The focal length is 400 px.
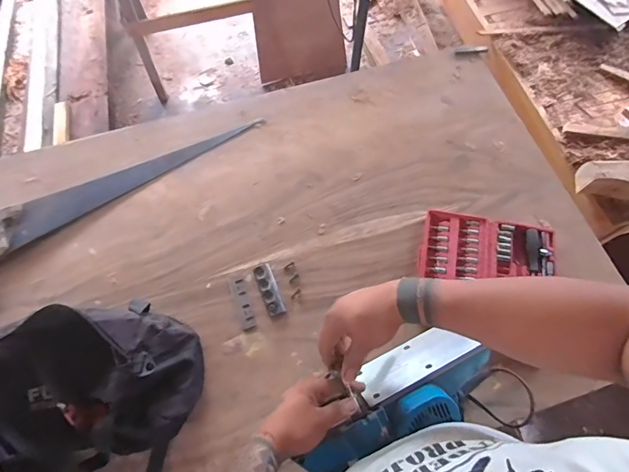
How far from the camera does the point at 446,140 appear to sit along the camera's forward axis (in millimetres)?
923

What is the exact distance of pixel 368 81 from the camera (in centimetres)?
97.8

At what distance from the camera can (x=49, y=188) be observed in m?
0.860

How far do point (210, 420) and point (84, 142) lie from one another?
66.7 cm

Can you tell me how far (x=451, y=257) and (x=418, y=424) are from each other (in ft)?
1.169

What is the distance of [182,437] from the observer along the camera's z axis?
68.4cm

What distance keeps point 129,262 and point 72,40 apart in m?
1.573

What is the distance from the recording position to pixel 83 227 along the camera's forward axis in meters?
0.857

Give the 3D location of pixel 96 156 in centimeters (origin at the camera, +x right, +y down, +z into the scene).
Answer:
(-48.8, -17.9, 89.0)

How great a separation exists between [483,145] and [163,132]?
72.8 centimetres

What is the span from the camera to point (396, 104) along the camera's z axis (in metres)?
0.961

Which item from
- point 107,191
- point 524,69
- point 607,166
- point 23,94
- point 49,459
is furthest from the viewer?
point 23,94

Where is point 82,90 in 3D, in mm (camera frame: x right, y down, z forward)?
(-996, -623, 1703)

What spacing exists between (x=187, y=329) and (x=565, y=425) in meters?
1.379

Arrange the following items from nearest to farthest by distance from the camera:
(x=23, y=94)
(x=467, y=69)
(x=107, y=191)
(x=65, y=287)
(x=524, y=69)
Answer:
(x=65, y=287), (x=107, y=191), (x=467, y=69), (x=524, y=69), (x=23, y=94)

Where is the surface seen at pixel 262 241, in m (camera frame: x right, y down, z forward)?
(-0.107, 0.012, 0.825)

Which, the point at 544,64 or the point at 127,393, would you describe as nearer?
the point at 127,393

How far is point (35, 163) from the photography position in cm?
88.1

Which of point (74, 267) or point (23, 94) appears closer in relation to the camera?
point (74, 267)

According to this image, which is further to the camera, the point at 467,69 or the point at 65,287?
the point at 467,69

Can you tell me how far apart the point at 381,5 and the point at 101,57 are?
1.505 meters

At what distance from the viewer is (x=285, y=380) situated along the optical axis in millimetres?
721

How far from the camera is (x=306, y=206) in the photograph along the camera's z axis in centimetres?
85.7
